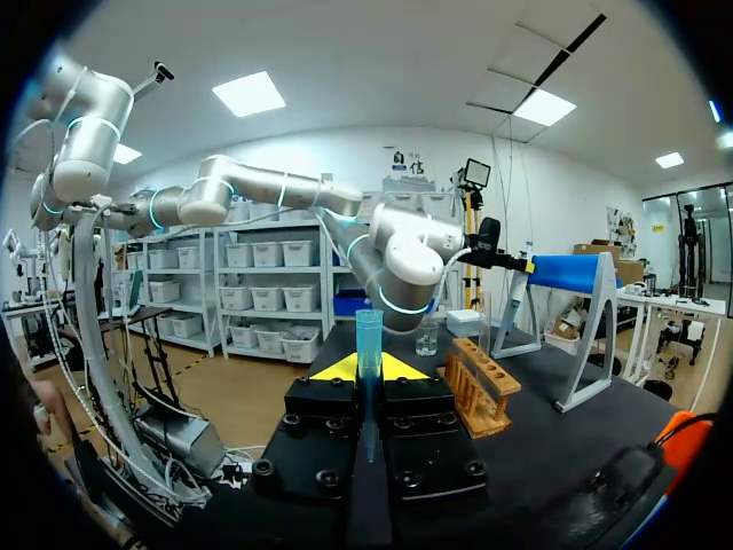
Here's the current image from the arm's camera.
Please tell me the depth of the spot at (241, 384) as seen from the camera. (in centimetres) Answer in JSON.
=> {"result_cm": 164.2}
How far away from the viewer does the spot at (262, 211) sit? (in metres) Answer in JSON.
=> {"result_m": 2.083}
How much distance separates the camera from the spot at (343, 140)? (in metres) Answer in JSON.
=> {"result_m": 2.577}
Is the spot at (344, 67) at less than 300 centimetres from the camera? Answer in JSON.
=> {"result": true}
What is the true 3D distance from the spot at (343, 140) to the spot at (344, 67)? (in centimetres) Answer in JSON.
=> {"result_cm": 109.0}
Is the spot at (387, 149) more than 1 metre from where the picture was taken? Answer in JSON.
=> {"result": true}
